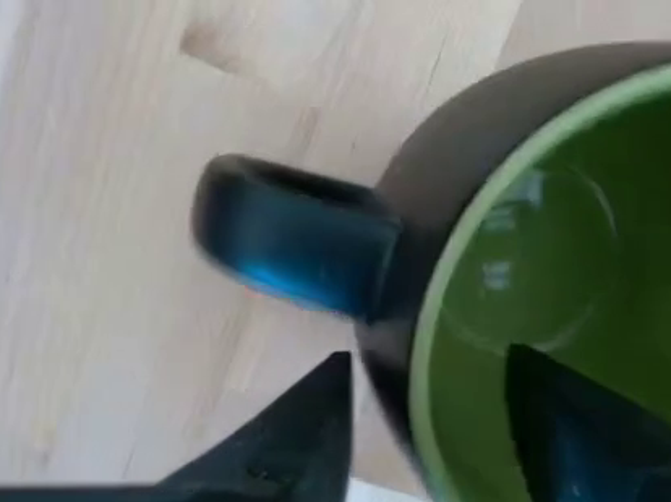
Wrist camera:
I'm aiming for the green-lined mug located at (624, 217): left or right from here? Pretty sure it's right.
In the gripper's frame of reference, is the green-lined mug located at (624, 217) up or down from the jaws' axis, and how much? It's 0.023 metres up in the gripper's frame.
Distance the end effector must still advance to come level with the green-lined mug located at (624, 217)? Looks like 0.053 metres.
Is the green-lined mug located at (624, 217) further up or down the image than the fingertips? The green-lined mug located at (624, 217) is further up in the image.
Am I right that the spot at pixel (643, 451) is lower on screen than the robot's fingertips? Yes.
